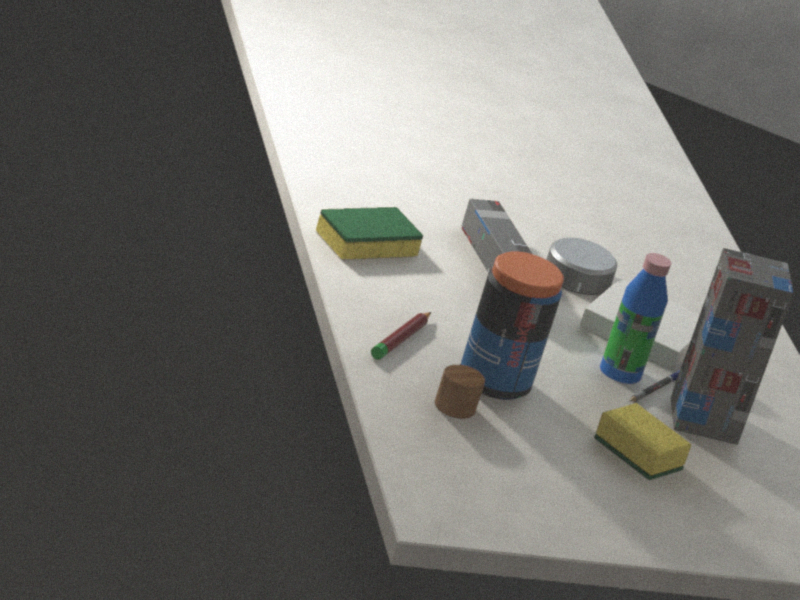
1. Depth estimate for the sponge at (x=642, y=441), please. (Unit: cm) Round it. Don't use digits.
Three hundred three centimetres.
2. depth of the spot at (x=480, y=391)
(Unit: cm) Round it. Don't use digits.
Three hundred three centimetres.
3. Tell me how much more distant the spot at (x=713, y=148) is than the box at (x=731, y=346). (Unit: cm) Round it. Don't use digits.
Two hundred eighty-five centimetres.
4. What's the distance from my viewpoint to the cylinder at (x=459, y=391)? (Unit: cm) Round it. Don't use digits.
Three hundred two centimetres.
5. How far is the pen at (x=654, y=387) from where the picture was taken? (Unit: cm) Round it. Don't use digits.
Three hundred twenty centimetres.
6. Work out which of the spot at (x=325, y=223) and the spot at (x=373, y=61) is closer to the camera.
The spot at (x=325, y=223).
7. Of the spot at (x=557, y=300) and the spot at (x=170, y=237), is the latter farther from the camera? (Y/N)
Y.
